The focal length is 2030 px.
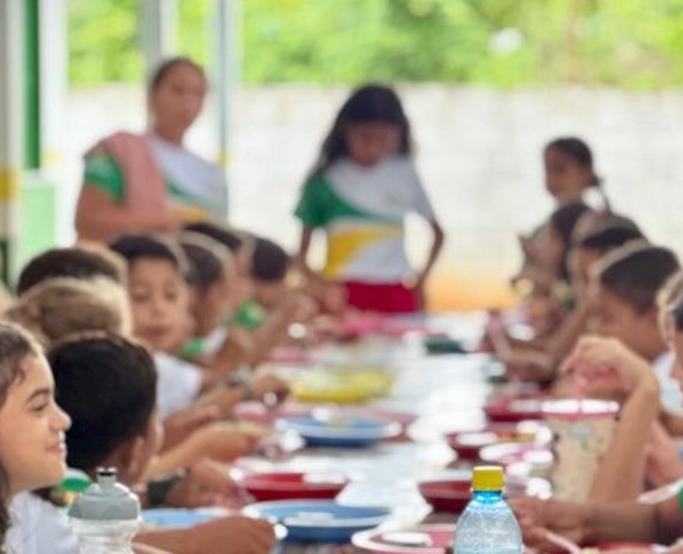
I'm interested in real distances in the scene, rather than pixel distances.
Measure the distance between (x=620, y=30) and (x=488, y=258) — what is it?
4858mm

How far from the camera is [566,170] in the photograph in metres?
7.29

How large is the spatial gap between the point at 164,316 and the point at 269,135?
510 inches

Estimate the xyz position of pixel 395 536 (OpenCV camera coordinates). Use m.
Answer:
(0.08, 0.37, 2.85)

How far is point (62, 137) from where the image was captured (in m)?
14.9

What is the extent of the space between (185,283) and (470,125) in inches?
500

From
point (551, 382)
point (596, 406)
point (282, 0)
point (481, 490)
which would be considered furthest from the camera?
point (282, 0)

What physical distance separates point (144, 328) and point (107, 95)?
14.0m

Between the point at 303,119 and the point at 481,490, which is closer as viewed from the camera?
the point at 481,490

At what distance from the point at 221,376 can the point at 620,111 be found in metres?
12.7

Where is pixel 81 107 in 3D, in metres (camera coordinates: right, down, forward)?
(-2.34, -1.53, 18.46)

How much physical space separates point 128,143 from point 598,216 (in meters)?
1.45

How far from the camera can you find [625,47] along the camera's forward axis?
2176 cm

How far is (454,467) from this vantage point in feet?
12.4

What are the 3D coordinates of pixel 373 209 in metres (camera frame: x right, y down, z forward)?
(0.12, -0.25, 7.44)

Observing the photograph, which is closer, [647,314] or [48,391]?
[48,391]

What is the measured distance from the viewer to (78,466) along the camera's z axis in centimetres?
298

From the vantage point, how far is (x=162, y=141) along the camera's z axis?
20.6ft

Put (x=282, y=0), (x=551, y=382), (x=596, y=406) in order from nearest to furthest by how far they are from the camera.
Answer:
(x=596, y=406) < (x=551, y=382) < (x=282, y=0)

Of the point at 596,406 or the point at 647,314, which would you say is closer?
the point at 596,406

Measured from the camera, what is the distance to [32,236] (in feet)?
41.7

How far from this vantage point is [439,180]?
17.4m

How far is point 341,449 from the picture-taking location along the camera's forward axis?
13.4 feet
